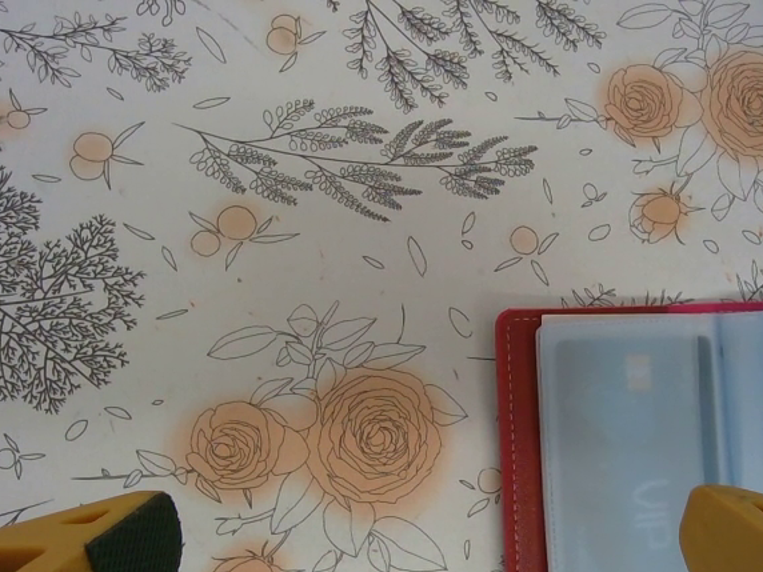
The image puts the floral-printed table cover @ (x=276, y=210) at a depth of 16 centimetres.
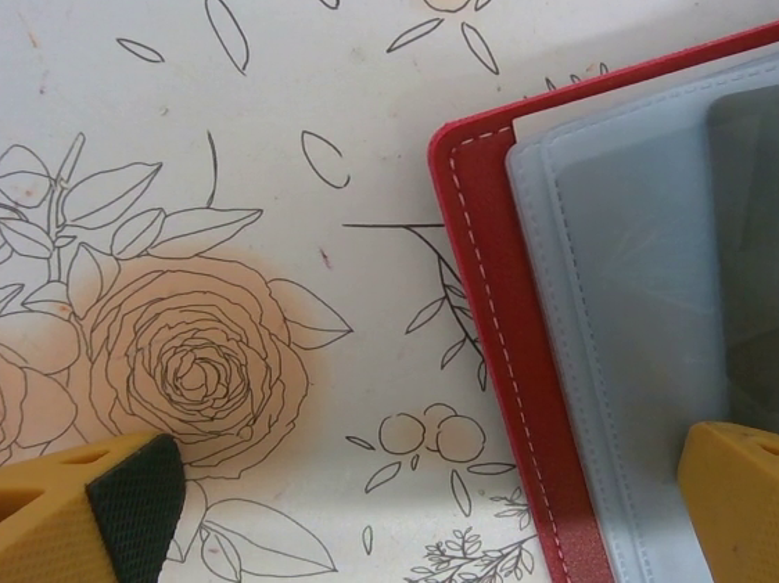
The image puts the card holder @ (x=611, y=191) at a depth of 8 centimetres.
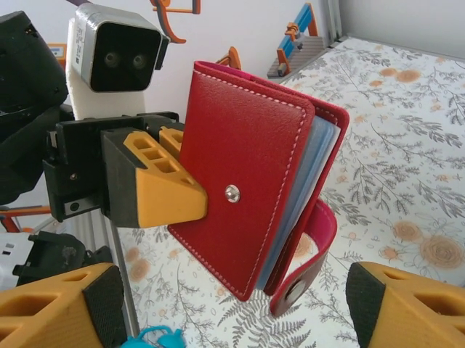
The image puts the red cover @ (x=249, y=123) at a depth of 12 centimetres.
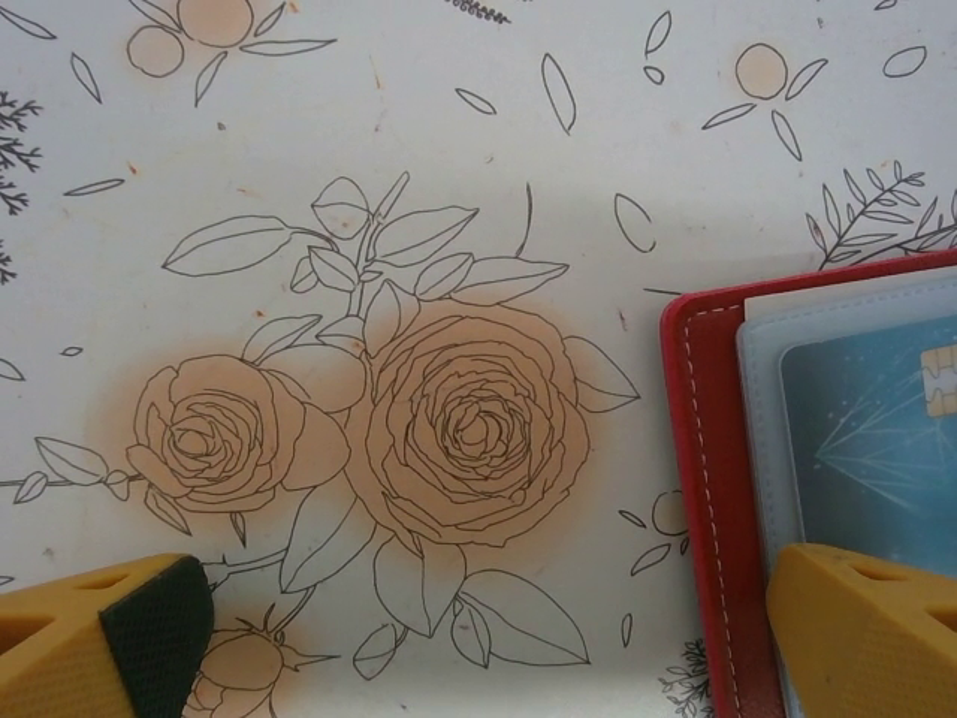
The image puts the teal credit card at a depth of 9 centimetres.
